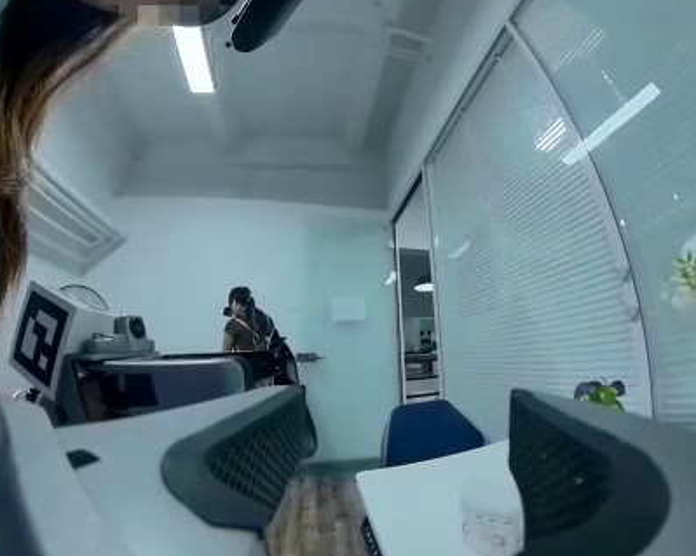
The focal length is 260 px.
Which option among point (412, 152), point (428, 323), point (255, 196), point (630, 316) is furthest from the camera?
point (255, 196)

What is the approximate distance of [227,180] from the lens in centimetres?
262.7

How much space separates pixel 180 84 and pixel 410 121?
7.362 feet

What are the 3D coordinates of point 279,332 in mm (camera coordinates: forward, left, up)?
(2236, 579, -455)

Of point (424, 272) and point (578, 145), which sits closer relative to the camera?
point (578, 145)

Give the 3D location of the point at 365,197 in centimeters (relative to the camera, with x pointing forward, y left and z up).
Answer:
(266.8, -16.7, 83.5)

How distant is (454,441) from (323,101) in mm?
2971

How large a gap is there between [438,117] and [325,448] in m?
2.63

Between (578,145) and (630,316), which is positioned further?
(578,145)

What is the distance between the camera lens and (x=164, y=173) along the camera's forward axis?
259.5 cm

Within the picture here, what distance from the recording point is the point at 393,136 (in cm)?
252.4

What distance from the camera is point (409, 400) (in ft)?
7.34

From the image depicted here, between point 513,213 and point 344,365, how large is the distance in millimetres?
1779

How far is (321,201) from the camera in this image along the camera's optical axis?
2.62 m

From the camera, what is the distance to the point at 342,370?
217.6cm

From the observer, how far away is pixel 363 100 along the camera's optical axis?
87.91 inches

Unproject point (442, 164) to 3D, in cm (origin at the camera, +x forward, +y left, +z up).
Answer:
(149.7, -57.7, 72.0)

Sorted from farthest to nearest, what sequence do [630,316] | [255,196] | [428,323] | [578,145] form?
[255,196] > [428,323] > [578,145] > [630,316]

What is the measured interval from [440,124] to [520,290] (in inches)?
47.26

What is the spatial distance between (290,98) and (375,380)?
2.82 metres

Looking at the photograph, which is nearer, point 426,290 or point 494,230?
point 494,230

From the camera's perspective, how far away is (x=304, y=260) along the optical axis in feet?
7.94

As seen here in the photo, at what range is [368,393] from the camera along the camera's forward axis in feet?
7.01
